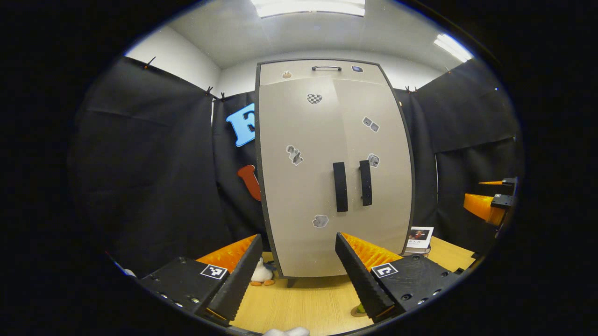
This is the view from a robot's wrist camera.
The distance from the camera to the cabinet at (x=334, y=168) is 0.41 m.
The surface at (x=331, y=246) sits 0.40 m from the camera.
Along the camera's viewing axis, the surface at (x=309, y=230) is 0.41 m out.
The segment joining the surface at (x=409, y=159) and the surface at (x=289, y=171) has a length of 0.41 m.
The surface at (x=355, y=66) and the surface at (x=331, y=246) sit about 0.76 m from each other.
